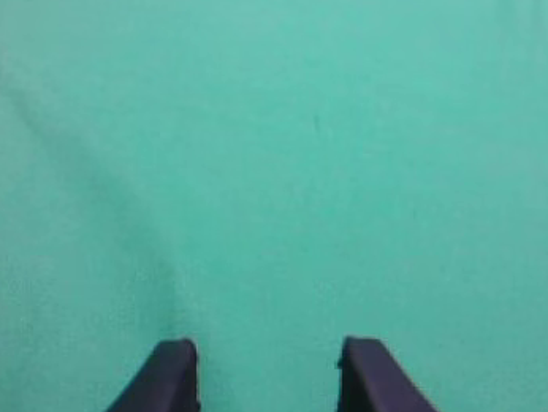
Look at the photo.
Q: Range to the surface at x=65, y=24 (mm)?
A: Approximately 450mm.
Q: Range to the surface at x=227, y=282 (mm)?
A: Approximately 309mm.
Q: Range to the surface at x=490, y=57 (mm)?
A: Approximately 456mm.
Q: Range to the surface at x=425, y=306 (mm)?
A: Approximately 308mm.
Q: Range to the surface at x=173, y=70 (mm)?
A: Approximately 422mm.
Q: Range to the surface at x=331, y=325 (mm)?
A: Approximately 297mm.
